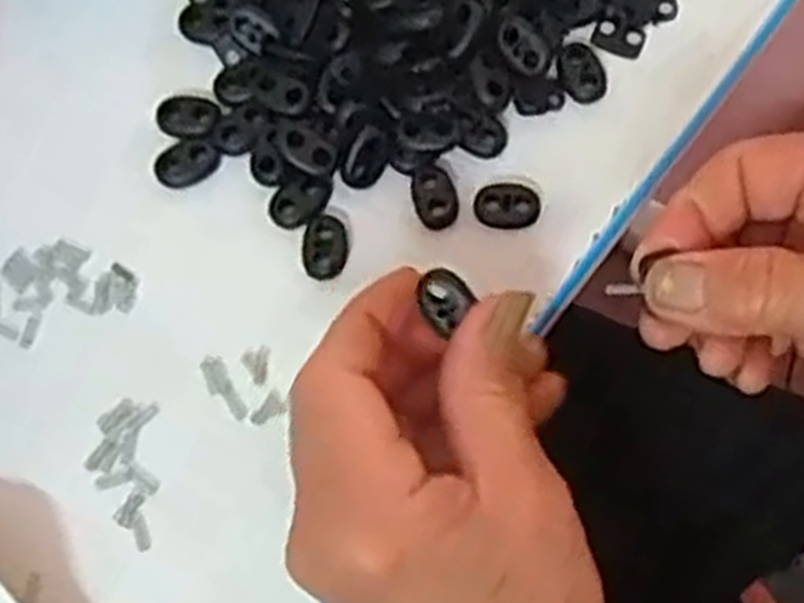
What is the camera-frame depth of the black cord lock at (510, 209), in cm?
36.8
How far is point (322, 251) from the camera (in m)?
0.36
